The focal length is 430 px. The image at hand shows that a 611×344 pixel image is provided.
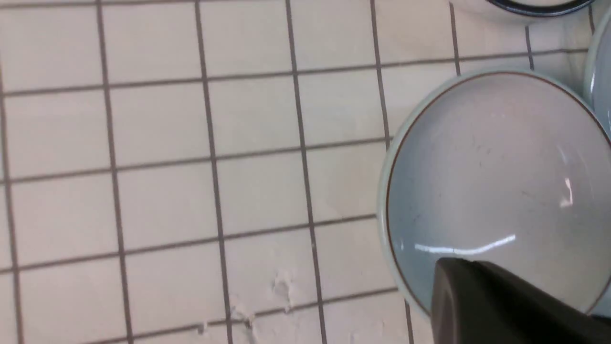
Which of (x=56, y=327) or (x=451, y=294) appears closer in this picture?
(x=451, y=294)

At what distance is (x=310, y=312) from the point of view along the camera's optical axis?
0.223 metres

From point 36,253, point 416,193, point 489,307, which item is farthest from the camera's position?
point 416,193

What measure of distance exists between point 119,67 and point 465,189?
0.193 metres

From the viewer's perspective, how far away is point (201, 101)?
219 mm

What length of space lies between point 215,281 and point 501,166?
0.170m

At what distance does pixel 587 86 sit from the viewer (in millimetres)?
243

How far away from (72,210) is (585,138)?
27.8 centimetres

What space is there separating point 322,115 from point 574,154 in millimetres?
153

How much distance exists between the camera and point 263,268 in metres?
0.220

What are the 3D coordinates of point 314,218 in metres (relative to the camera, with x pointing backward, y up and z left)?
(-0.226, -0.022, -0.004)

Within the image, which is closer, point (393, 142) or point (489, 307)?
point (489, 307)

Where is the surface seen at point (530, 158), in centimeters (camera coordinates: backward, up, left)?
(-25.1, 1.1, -12.9)

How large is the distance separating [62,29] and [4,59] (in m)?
0.030

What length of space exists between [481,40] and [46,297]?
10.38 inches

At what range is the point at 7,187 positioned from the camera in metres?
0.201

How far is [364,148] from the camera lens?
23.3 centimetres

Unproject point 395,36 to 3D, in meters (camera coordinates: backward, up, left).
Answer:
(-0.240, 0.078, -0.049)

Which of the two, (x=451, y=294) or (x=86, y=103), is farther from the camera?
(x=86, y=103)

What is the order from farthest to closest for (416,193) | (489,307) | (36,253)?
(416,193)
(36,253)
(489,307)

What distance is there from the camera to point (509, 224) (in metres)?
0.246

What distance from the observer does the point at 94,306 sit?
205 millimetres

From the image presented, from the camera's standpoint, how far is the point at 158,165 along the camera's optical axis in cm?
21.3
